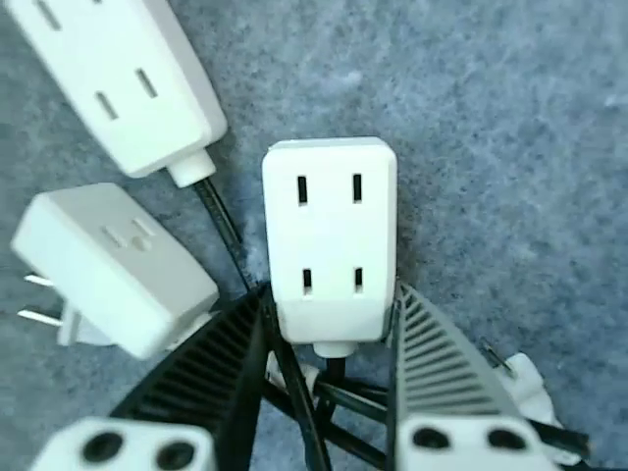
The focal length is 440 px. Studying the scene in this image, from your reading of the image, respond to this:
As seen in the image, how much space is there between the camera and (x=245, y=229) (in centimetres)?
13.8

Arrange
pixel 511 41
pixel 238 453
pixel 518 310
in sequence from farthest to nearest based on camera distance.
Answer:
pixel 518 310
pixel 511 41
pixel 238 453

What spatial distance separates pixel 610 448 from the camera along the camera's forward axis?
14.9cm

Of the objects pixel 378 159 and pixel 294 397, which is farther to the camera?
pixel 294 397

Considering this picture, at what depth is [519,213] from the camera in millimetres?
126

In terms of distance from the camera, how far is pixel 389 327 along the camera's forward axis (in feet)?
0.387

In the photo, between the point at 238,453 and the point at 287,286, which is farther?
the point at 287,286

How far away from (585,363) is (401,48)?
0.365 feet

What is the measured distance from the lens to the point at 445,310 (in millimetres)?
140

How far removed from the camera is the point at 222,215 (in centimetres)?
13.1

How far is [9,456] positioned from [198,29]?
0.190 m

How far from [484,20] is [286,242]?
7.4 centimetres

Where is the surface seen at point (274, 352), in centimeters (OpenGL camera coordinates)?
(-1.1, -3.2, -12.3)

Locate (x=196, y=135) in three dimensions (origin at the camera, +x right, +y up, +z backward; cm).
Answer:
(-3.0, 2.6, -11.3)

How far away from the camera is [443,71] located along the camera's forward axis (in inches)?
4.55

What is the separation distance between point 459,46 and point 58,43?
9.9 centimetres

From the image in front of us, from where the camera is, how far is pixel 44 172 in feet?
0.462

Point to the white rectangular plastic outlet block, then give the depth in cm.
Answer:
[329, 231], 10.7 cm
